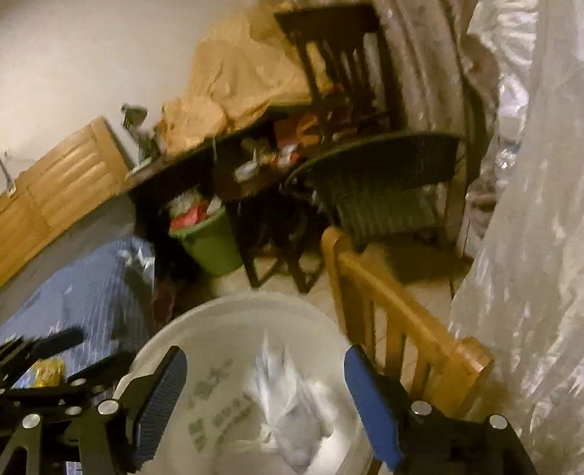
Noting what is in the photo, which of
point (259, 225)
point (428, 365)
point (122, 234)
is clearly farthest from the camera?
point (259, 225)

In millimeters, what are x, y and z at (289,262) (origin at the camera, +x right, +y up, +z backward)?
(-9, -93, -1068)

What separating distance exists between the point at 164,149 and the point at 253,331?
1568 mm

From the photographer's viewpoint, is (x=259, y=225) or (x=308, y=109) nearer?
(x=308, y=109)

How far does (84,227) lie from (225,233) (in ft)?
2.681

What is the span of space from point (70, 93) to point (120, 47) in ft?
1.490

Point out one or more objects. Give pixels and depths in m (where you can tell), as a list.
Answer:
- wooden chair [406, 331]: 0.250 m
- bucket [173, 345]
- crumpled white wrapper [289, 415]

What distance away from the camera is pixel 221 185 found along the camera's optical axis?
1050 mm

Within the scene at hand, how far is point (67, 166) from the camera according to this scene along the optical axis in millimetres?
1428

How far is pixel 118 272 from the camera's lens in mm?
625

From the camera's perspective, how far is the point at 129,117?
1301 mm

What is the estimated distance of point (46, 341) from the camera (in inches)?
6.50

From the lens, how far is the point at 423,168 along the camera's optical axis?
0.576 metres

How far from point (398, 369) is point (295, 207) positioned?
38.18 inches

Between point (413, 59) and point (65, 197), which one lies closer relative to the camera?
point (413, 59)

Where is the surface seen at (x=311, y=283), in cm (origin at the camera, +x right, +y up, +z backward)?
(8.0, -18.5, -116.4)

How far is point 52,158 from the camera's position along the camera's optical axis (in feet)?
4.477

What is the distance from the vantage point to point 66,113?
4.410 ft
